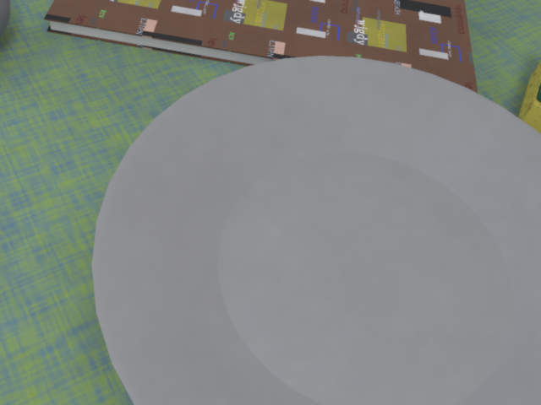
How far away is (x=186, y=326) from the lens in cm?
22.8

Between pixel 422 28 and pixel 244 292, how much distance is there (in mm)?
214

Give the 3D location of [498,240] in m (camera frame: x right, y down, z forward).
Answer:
(0.109, 0.018, 0.280)

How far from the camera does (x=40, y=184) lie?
0.891 ft

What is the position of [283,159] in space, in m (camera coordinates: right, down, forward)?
(0.007, -0.022, 0.293)

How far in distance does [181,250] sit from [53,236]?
58mm

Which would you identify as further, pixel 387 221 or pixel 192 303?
pixel 387 221

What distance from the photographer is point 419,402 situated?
229 mm

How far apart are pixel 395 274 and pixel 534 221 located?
0.253ft

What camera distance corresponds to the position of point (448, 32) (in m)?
0.364

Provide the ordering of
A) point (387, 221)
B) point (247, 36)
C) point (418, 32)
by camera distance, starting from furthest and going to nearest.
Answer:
point (418, 32) > point (247, 36) > point (387, 221)

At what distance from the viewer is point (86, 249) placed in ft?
0.837

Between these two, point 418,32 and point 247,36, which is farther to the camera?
point 418,32

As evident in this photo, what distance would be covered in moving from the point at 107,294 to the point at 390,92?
0.596 feet

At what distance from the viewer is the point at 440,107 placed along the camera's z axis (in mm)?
309

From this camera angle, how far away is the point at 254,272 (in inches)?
10.00

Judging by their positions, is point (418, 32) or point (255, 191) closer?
point (255, 191)

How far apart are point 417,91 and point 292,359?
161mm

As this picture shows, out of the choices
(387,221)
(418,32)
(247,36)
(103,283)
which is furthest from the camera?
(418,32)

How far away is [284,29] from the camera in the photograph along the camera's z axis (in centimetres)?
34.5

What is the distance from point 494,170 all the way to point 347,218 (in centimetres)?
8.3

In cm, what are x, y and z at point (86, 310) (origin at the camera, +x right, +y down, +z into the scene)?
(-7.5, 4.4, 23.9)

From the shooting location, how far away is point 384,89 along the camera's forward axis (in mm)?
312
